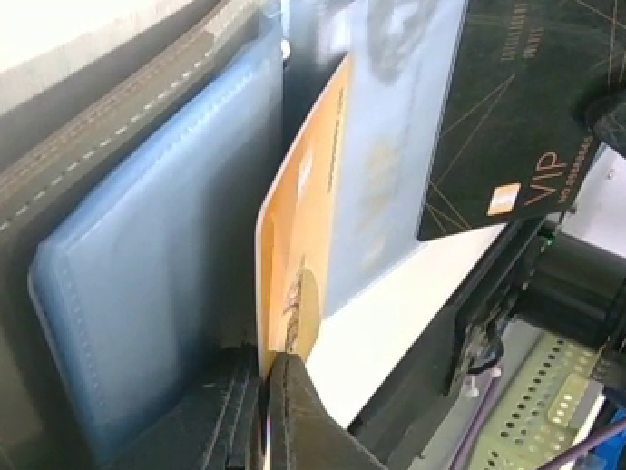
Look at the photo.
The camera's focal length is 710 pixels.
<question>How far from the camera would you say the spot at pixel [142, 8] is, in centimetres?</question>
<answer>10.2</answer>
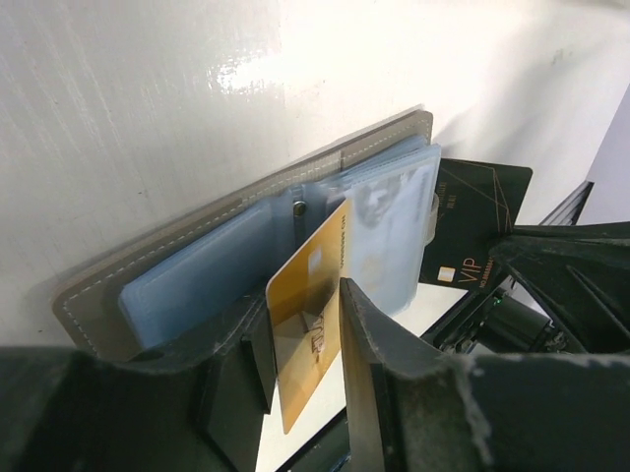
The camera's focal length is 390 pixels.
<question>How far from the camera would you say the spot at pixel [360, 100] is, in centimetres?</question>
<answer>14.1</answer>
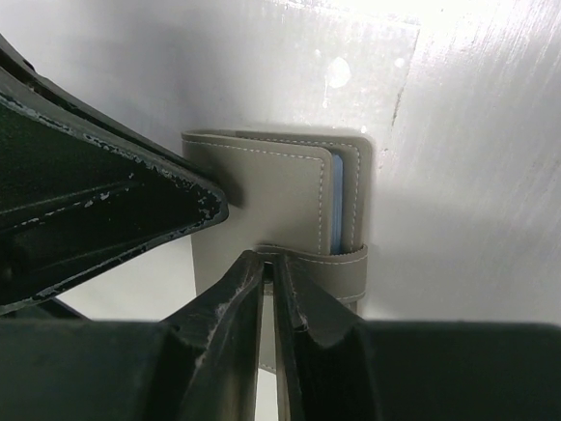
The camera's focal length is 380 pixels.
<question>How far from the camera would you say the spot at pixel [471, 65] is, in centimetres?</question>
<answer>12.0</answer>
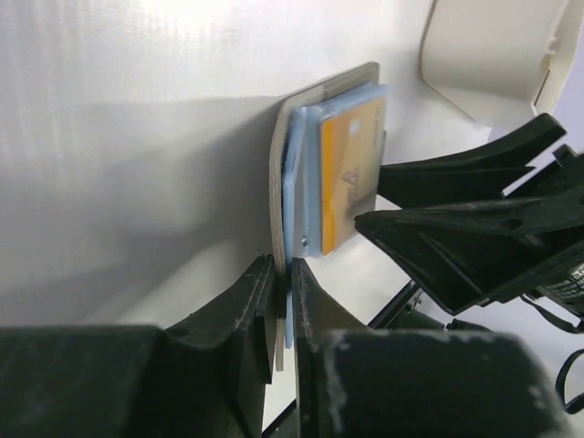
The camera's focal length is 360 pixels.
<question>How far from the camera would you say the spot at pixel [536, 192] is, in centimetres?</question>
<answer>21.1</answer>
